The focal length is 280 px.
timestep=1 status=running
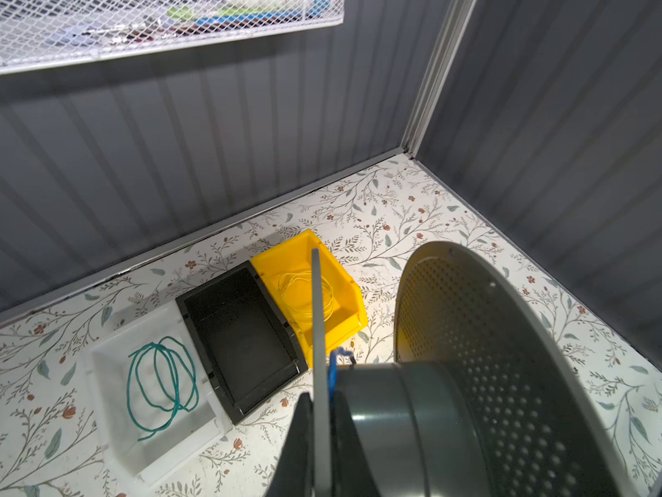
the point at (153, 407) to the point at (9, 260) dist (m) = 0.313
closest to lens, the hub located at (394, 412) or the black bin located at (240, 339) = hub
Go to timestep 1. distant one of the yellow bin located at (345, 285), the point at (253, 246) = point at (253, 246)
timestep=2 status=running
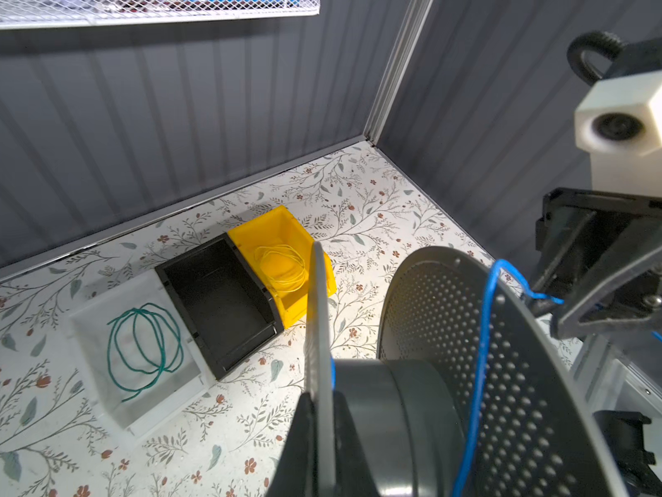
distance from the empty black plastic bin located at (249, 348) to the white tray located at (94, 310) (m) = 0.217
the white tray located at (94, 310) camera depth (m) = 0.369
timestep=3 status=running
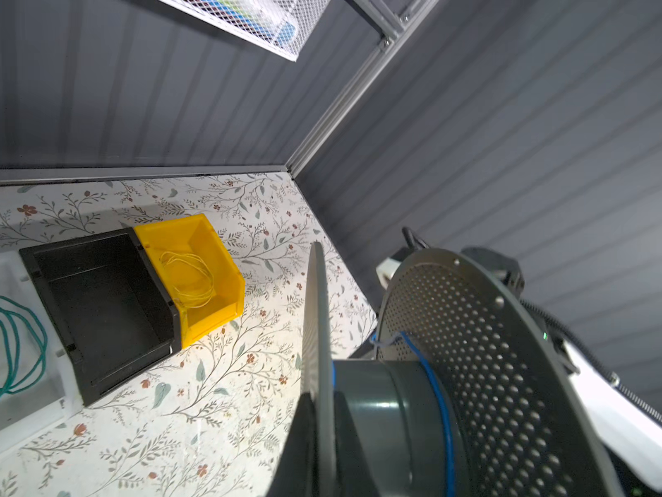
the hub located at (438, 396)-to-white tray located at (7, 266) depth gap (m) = 0.167
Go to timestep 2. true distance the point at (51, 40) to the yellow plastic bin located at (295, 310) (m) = 0.452
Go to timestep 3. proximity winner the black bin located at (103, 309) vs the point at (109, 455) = point at (109, 455)
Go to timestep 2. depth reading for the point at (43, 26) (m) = 0.217
